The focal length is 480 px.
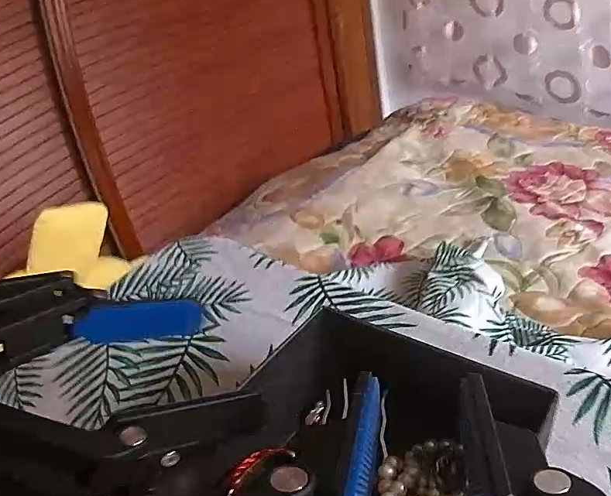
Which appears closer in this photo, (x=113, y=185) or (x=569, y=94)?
(x=113, y=185)

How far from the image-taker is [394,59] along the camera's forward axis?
7.084 ft

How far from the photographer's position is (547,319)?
614 mm

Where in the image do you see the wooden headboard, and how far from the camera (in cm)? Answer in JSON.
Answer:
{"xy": [152, 22], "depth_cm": 86.2}

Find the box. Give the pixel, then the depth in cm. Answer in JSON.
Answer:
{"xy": [423, 347], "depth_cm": 20.6}

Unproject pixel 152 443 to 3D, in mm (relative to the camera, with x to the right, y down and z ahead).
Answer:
(-47, 54, 125)

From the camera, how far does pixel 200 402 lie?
140 millimetres

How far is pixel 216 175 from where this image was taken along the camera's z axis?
3.606 feet

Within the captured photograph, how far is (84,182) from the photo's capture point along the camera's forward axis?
88.3cm

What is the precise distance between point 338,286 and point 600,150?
1010 millimetres

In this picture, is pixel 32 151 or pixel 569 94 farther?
pixel 569 94

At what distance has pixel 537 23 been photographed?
63.14 inches

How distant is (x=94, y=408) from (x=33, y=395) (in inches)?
3.03

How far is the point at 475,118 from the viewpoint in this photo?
1224 mm

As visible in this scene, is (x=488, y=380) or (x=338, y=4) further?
(x=338, y=4)

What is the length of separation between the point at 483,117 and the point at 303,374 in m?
1.183

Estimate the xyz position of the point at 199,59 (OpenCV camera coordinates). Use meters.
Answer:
(-0.249, -0.406, 0.977)

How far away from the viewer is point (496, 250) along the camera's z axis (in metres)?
0.774

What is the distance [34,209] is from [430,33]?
1.802 m
